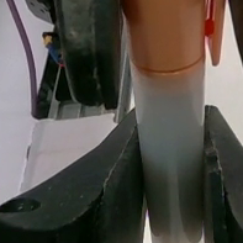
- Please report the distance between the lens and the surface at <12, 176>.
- 56 centimetres
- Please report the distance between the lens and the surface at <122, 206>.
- 8 centimetres
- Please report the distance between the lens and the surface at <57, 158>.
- 54 centimetres
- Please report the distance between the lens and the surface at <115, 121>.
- 52 centimetres
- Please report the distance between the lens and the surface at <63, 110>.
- 57 centimetres
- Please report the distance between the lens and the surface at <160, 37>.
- 8 centimetres
